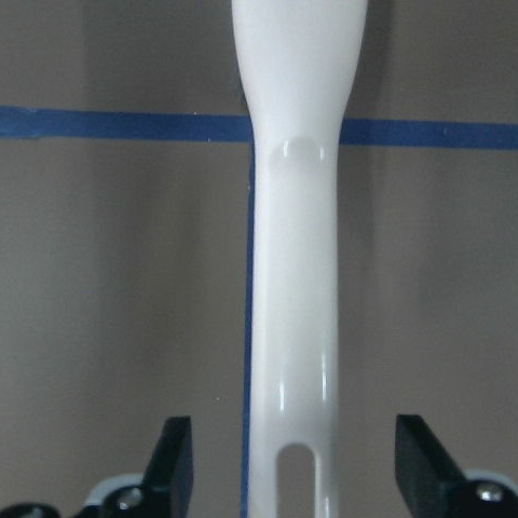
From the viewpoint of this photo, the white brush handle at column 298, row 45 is 143 mm away.
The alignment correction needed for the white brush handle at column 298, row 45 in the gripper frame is 0 mm right and 121 mm up.
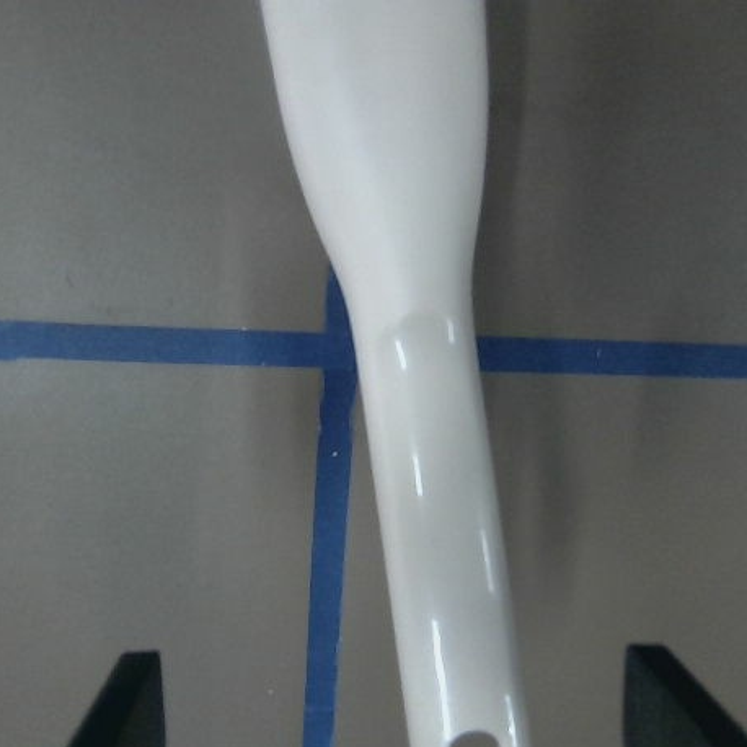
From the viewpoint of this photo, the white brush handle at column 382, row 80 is 126 mm away.
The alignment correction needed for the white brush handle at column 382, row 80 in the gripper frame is 4 mm left and 114 mm up.
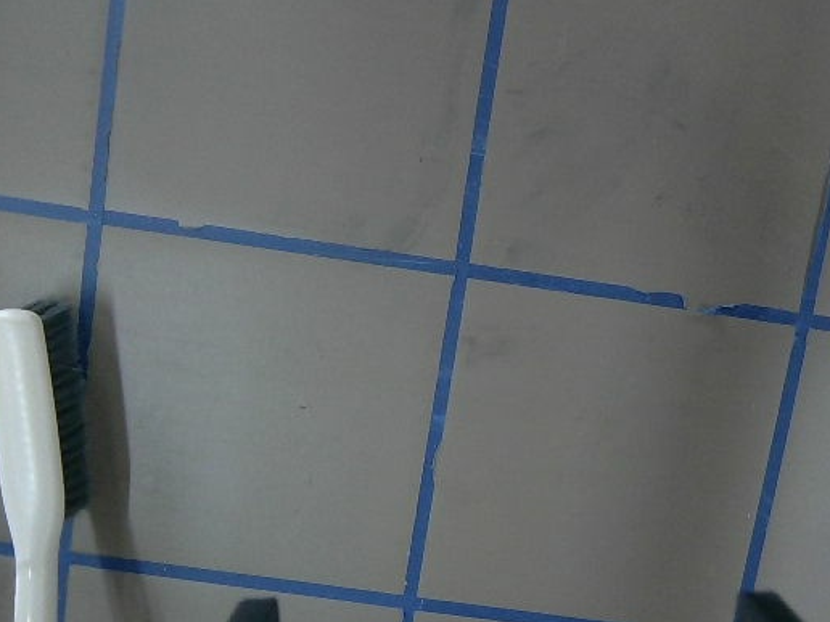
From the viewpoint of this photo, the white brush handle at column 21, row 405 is 447 mm away.
